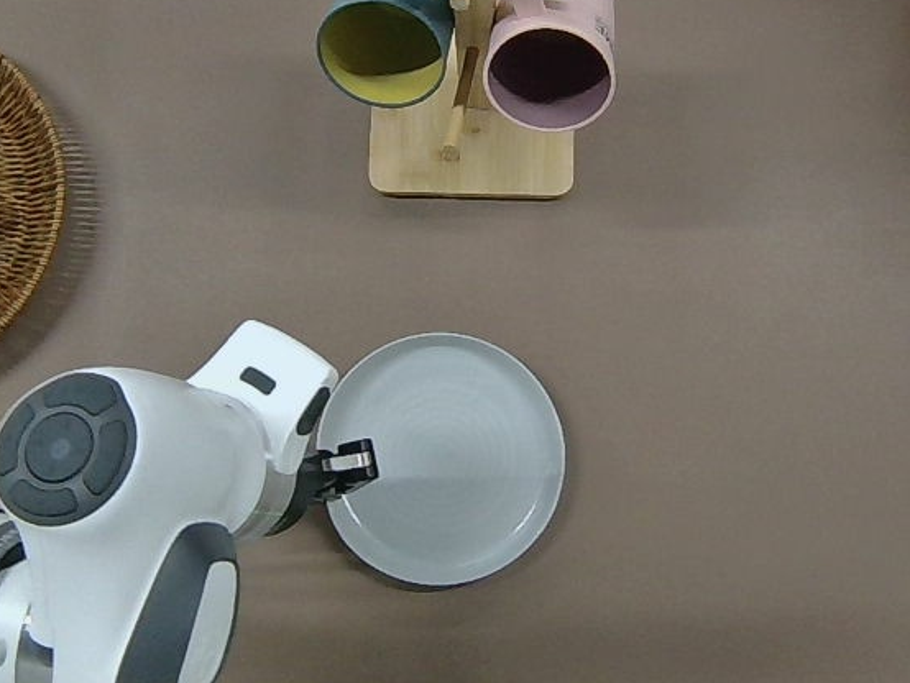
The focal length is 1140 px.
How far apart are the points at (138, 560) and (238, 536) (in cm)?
11.9
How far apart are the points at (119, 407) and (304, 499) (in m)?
0.21
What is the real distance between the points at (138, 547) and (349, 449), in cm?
25.6
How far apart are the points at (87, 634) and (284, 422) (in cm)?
16.5
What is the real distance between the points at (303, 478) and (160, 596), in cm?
17.5
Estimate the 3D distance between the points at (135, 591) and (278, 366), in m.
0.17
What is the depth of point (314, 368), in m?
0.65
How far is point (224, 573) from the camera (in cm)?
56.0
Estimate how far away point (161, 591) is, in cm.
52.4
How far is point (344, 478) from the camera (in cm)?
79.3
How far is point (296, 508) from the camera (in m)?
0.70
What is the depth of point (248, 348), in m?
0.66
